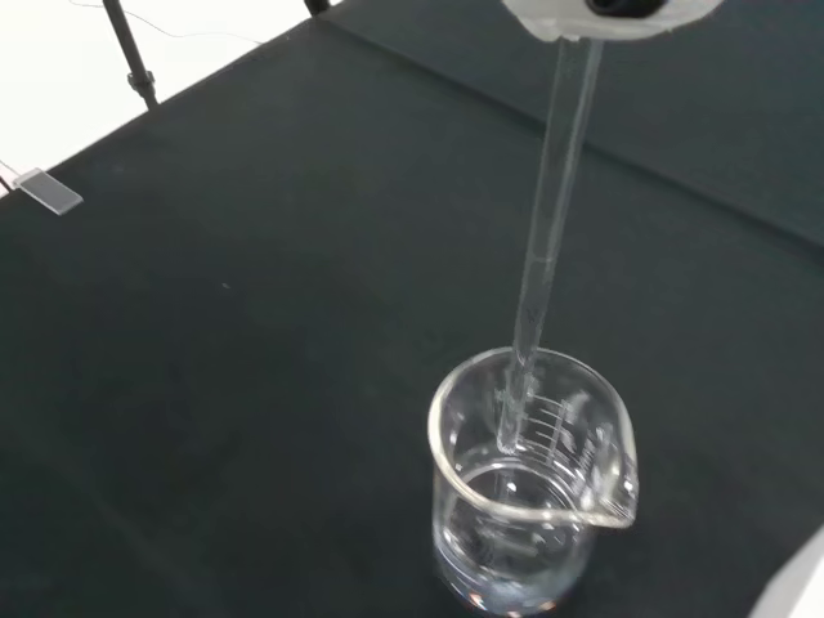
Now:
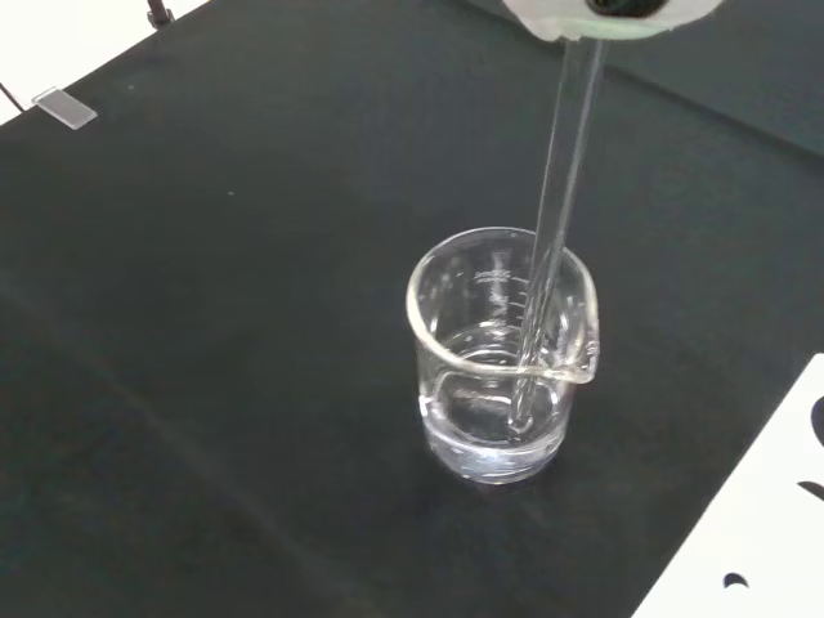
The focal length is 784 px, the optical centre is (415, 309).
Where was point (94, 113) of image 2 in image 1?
[80, 198]
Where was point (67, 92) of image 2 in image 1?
[51, 174]
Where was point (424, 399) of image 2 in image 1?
[438, 527]
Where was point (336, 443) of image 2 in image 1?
[339, 568]
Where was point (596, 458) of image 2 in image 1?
[620, 586]
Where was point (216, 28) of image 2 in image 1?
[208, 108]
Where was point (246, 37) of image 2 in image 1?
[239, 118]
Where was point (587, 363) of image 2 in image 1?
[625, 504]
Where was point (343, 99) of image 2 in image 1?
[340, 184]
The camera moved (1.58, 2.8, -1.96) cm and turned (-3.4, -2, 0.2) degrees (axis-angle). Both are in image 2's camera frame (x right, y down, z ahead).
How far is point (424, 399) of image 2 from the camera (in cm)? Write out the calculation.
In image 1: (438, 527)
Lens distortion: small
Corrected for the turn = (438, 527) rotated by (3.4, 2, -0.2) degrees = (466, 478)
Shift in y = 478 - 399 = 79 px
Pixels from centre = 478 - 309 = 169 px
Depth = (focal length × move down - pixels from centre × move ahead) / shift = (784 × 2.8 - 169 × (-1.96)) / 79 = (2195.2 - (-331.24)) / 79 = 2526.44 / 79 = 32.0 cm
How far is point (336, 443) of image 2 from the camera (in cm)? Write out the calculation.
In image 1: (339, 568)
Lens distortion: small
Corrected for the turn = (339, 568) rotated by (3.4, 2, -0.2) degrees = (368, 517)
Shift in y = 517 - 443 = 74 px
Pixels from centre = 517 - 309 = 208 px
Depth = (focal length × move down - pixels from centre × move ahead) / shift = (784 × 2.8 - 208 × (-1.96)) / 74 = (2195.2 - (-407.68)) / 74 = 2602.88 / 74 = 35.2 cm
